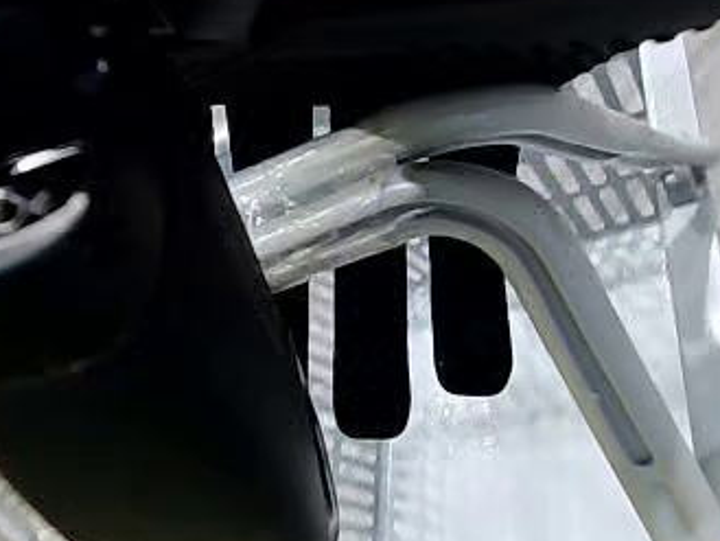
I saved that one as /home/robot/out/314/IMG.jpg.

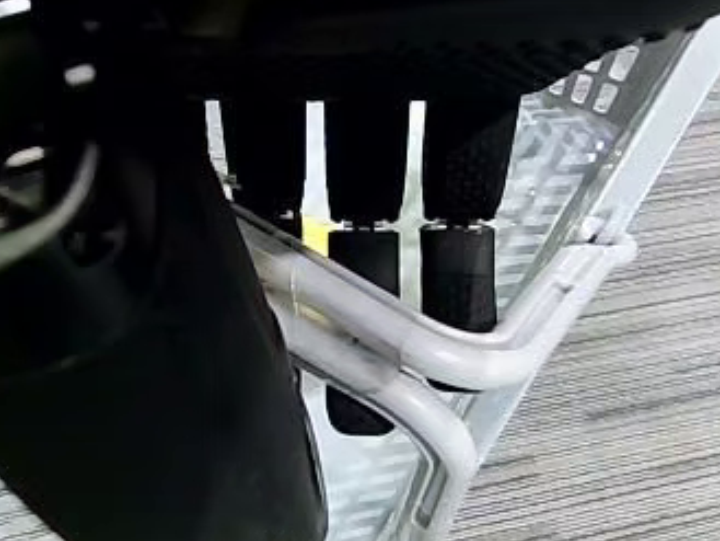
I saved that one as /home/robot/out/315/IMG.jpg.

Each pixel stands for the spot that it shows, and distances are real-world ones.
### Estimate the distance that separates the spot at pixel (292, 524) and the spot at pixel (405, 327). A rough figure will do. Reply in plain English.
It comes to 37 millimetres.

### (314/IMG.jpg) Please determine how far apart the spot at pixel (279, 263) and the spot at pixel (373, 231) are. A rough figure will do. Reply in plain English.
I'd say 15 millimetres.

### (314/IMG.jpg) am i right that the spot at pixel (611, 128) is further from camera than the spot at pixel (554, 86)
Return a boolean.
true

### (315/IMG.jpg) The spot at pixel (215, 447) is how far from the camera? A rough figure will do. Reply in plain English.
69 millimetres from the camera.

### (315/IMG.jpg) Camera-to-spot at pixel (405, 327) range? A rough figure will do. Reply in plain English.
The spot at pixel (405, 327) sits about 109 millimetres away.

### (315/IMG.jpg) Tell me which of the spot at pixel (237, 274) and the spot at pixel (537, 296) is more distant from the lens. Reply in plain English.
The spot at pixel (537, 296) is the more distant one.

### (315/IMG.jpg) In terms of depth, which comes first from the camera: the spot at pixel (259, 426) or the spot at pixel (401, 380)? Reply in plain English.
That's the spot at pixel (259, 426).

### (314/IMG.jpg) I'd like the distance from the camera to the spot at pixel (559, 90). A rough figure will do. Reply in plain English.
I'd estimate 91 millimetres.

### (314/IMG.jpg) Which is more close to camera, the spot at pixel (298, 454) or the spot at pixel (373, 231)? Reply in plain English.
the spot at pixel (298, 454)

